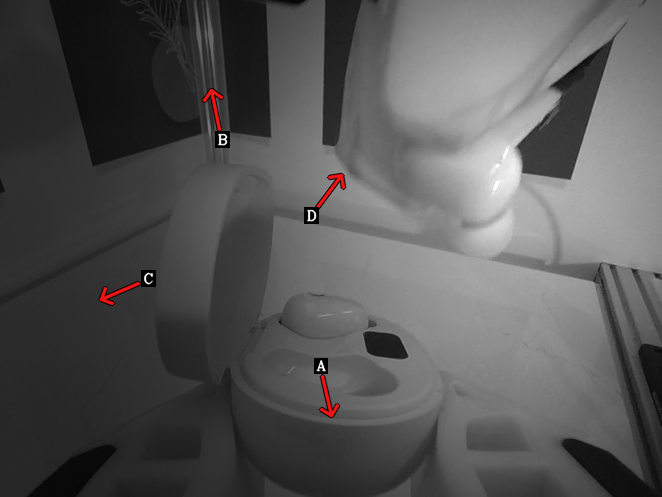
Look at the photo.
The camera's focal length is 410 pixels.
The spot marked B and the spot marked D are 303 mm apart.
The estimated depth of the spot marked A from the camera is 59 mm.
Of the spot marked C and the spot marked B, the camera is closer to the spot marked C.
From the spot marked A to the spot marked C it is 554 mm.
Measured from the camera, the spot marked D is 769 mm away.
